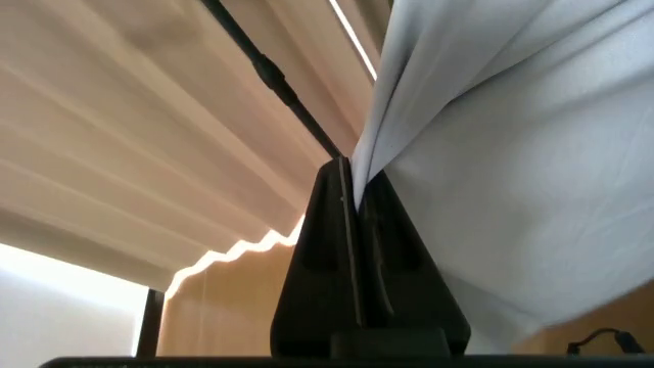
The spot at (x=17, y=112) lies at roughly 81 cm from the camera.
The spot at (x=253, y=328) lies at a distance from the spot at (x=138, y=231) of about 59 cm.
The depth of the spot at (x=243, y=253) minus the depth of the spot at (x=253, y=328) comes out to 21 cm.
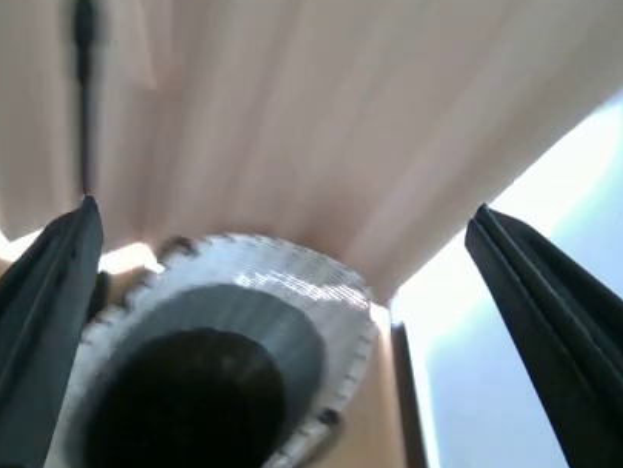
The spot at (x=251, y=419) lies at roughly 102 cm from the camera.
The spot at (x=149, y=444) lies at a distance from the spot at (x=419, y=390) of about 59 cm.
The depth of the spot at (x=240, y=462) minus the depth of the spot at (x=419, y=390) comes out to -16 cm.
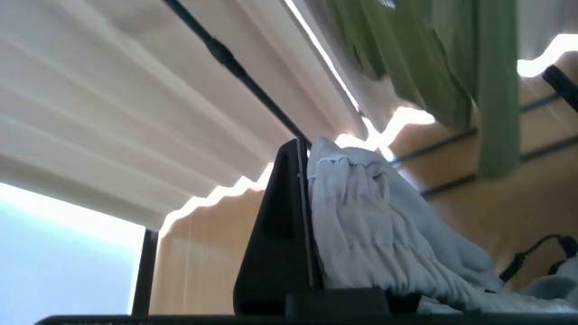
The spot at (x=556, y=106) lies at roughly 95 cm from the camera.
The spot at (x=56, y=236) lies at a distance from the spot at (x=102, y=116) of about 68 cm.
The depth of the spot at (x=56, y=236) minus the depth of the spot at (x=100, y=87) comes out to 37 cm.
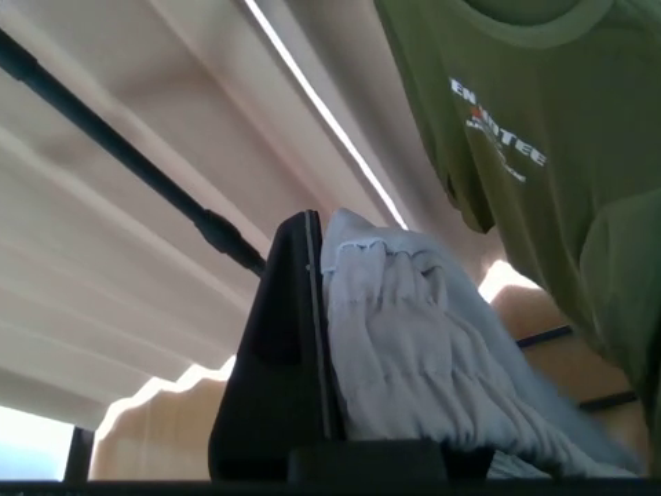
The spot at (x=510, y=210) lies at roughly 54 cm from the camera.
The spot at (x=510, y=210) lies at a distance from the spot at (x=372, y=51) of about 28 cm.
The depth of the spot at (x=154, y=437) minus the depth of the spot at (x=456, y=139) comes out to 91 cm.
